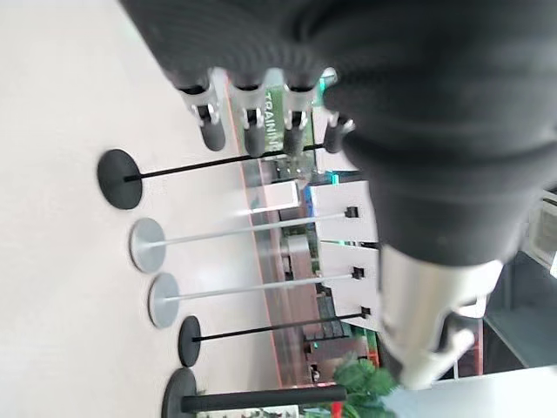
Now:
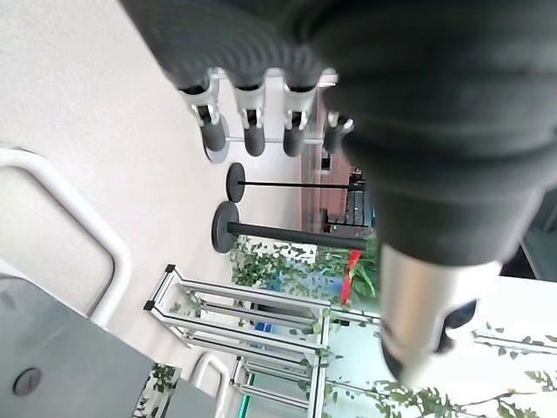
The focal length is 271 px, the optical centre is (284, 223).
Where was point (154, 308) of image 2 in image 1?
out of view
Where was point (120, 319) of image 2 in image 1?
out of view
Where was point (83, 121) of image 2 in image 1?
[50, 275]
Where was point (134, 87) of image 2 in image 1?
[96, 229]
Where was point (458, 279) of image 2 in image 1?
on the gripper
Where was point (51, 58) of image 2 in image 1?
[18, 231]
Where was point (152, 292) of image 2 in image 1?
out of view
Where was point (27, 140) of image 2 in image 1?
out of view
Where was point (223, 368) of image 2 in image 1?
out of view
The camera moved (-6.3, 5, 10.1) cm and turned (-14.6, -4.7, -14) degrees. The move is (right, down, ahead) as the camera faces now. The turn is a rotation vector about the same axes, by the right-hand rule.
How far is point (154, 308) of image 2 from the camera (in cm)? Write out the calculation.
Same point in image 1: out of view, so can't triangulate
Estimated depth ≈ 91.8 cm
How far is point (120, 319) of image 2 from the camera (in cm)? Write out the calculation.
Same point in image 1: out of view, so can't triangulate
Estimated depth ≈ 82.8 cm
